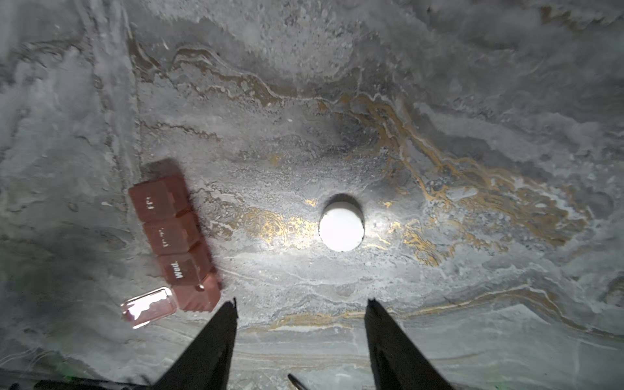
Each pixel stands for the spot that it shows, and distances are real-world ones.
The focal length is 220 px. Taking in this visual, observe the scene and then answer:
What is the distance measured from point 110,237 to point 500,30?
0.35 meters

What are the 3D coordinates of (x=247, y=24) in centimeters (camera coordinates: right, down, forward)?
(-3.4, -9.7, 13.7)

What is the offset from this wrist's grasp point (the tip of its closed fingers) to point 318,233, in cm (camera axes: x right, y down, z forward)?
(1.4, -1.9, 7.3)

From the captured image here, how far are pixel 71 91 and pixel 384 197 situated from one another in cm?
26.9

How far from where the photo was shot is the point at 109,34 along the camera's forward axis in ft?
0.53

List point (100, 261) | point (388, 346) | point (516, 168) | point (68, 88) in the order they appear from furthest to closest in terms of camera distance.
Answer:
point (100, 261) > point (68, 88) > point (516, 168) > point (388, 346)

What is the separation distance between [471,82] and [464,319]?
0.488 feet

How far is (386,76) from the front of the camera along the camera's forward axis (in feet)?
0.41

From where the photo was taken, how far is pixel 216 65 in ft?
0.49

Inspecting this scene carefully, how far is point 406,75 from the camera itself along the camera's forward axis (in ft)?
0.40

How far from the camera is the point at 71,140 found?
0.670 ft

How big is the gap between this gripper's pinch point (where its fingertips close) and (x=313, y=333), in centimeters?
12.6

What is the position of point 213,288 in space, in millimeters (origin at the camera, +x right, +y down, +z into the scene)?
(-79, 82, 194)

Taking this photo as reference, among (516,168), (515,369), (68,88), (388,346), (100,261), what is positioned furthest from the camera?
(100,261)

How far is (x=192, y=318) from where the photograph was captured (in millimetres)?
235

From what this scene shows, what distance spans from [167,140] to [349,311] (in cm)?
19.8

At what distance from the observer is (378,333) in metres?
0.08

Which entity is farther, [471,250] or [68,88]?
[68,88]

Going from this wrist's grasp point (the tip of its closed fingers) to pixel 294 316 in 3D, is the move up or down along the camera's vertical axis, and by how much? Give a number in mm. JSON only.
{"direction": "down", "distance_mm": 57}

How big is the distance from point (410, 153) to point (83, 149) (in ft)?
0.92

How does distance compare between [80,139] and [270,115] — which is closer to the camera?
[270,115]

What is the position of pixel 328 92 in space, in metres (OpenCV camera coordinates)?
(0.016, -0.057, 0.136)

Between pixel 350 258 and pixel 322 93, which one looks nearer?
pixel 322 93

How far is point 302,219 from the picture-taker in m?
0.17

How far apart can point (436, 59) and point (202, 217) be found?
0.644 feet

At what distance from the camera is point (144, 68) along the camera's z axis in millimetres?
163

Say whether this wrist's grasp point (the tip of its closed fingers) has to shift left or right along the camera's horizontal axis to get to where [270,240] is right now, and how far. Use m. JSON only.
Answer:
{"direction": "left", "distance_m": 0.024}
